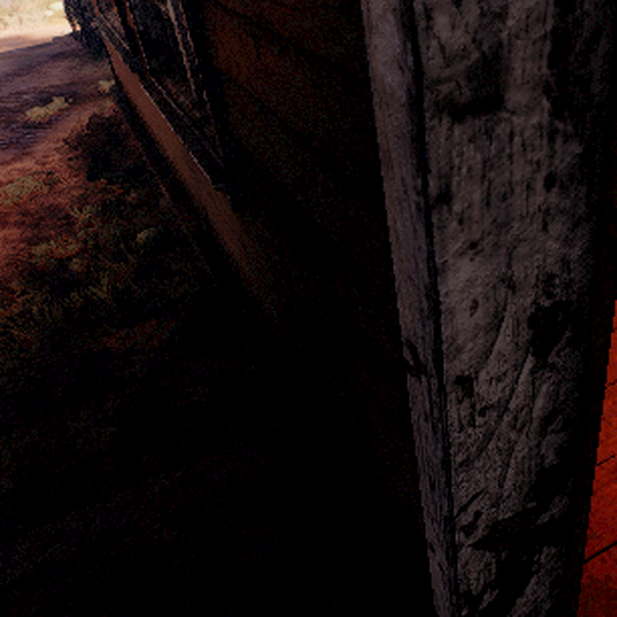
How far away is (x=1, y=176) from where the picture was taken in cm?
786

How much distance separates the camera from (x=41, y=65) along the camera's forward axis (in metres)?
12.1

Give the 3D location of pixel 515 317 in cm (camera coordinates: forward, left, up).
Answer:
(85, -28, -1)

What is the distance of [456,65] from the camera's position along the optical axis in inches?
24.6

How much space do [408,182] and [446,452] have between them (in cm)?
44

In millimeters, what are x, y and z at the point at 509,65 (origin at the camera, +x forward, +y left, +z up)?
(647, -212, 255)

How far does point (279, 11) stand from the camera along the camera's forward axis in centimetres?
124

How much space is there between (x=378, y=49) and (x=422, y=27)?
7 centimetres

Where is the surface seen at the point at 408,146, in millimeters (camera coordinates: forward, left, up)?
(668, -108, 173)

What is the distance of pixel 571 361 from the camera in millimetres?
953

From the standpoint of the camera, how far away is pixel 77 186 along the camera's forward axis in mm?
7332

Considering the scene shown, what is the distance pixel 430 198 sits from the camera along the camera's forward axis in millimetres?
698

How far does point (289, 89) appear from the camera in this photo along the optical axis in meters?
1.38

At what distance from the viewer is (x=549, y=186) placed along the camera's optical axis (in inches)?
29.7
